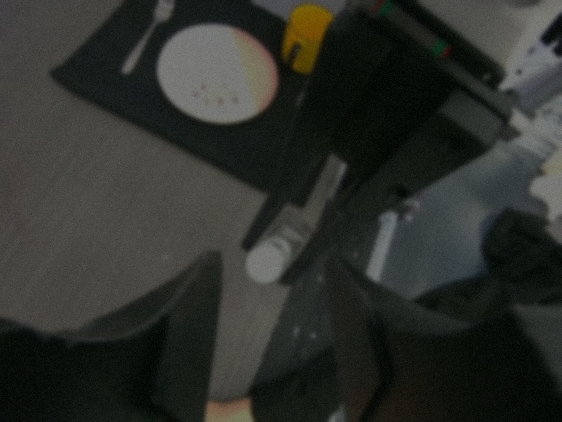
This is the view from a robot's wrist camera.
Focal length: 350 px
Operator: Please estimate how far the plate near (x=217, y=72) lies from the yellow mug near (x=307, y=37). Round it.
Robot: 17 cm.
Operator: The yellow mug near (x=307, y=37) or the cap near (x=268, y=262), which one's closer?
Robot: The cap.
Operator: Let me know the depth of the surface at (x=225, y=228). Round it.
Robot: 54 cm.
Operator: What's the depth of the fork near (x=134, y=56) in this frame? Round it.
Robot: 59 cm.
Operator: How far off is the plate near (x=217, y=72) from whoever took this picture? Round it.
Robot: 61 cm.
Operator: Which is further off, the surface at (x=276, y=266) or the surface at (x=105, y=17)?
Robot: The surface at (x=105, y=17).
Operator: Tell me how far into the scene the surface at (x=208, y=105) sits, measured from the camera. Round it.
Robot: 58 cm.
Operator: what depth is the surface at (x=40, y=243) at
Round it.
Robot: 48 cm.
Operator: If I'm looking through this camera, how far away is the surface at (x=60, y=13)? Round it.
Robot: 60 cm.
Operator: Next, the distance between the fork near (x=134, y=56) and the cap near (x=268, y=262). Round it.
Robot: 59 cm.
